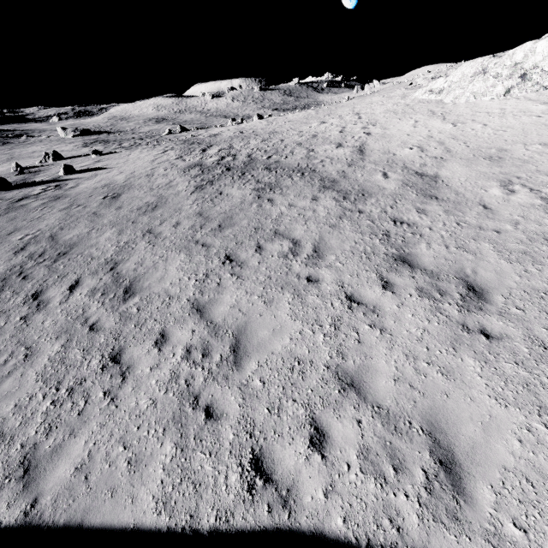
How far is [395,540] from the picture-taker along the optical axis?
3.64 metres

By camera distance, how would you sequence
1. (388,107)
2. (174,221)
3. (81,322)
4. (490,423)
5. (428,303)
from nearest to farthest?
(490,423), (428,303), (81,322), (174,221), (388,107)

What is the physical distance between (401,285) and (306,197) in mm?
6282

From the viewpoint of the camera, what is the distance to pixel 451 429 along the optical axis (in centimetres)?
452

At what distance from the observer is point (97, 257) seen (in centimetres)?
961

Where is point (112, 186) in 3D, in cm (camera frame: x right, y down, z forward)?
(-954, -519, 1620)

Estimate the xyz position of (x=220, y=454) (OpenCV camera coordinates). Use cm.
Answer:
(-90, 305, 463)

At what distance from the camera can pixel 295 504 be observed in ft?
13.2

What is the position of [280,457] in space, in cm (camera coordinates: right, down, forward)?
(11, 301, 450)

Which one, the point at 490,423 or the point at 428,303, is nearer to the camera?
the point at 490,423

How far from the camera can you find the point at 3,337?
7027mm

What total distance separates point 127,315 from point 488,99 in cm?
2381

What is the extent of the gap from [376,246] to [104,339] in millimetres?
7921

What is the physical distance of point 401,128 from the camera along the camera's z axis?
17.9 m

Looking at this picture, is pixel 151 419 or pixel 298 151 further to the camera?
pixel 298 151

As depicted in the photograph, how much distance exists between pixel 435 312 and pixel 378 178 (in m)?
8.02

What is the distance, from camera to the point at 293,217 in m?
10.6

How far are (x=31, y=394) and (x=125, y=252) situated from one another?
16.8 feet

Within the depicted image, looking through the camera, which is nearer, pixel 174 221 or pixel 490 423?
pixel 490 423

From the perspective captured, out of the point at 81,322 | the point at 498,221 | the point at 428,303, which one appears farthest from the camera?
the point at 498,221

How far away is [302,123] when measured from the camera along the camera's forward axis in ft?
91.6

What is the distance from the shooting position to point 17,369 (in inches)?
247

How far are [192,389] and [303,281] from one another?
12.8 ft
